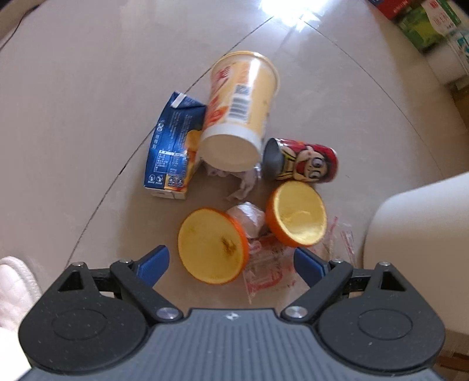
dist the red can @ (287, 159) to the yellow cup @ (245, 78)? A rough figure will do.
0.09 meters
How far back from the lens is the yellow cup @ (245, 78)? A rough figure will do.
0.19 meters
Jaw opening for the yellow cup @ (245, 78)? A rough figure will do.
0.06 meters
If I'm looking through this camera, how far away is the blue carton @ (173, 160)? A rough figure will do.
0.20 meters
